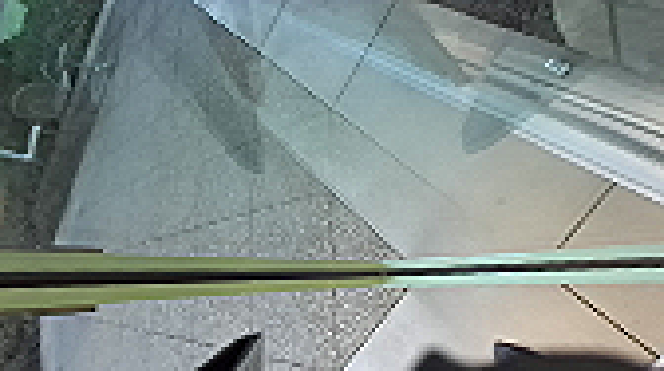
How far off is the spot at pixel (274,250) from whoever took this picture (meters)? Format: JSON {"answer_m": 1.299}
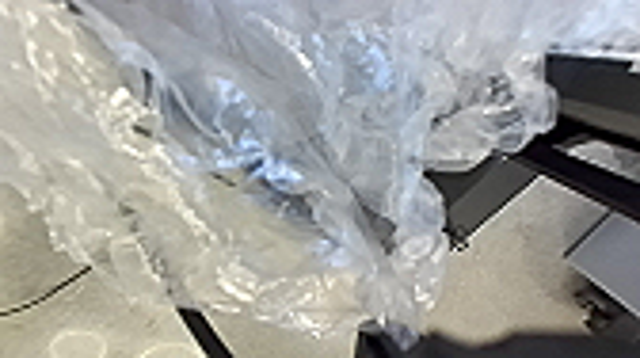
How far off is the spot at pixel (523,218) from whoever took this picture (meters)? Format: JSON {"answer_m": 1.116}
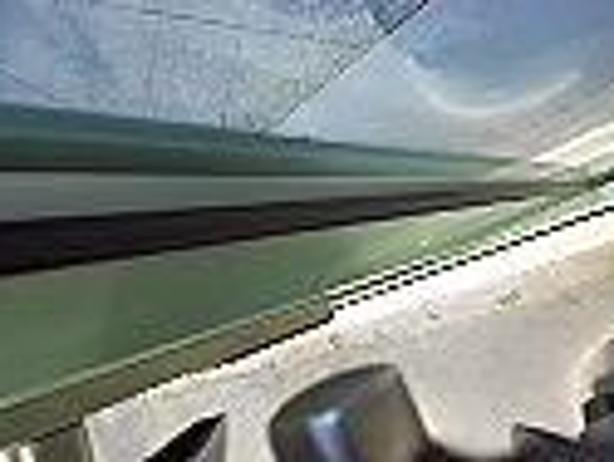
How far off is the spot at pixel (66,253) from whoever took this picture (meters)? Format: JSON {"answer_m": 0.134}
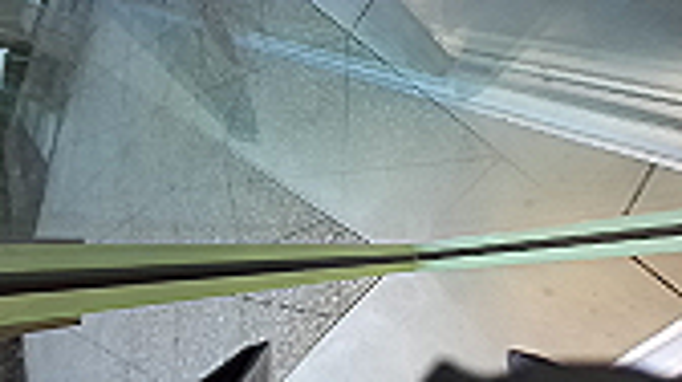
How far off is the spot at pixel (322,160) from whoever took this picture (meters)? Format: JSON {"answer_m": 1.255}
